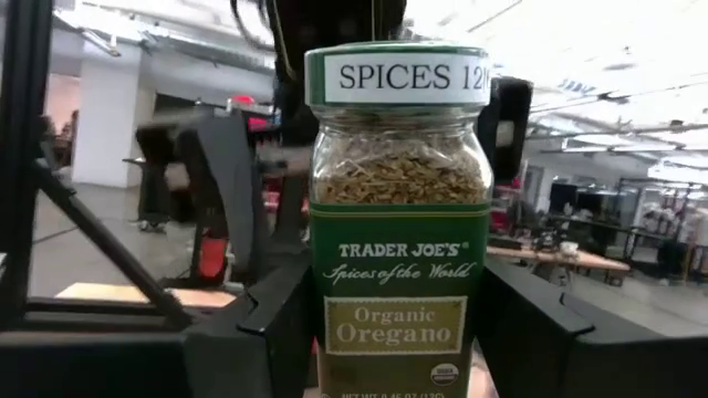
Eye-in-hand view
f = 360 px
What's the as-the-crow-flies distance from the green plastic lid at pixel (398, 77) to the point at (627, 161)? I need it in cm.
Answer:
617.1 centimetres
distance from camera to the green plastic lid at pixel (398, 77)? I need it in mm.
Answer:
Close to 73 millimetres.
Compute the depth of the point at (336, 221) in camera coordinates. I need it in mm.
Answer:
The point at (336, 221) sits about 81 millimetres away.
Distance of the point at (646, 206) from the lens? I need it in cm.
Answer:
490.4 centimetres, roughly.
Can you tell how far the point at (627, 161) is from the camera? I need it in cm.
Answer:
492.6 centimetres.
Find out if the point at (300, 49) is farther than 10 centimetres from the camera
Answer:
Yes
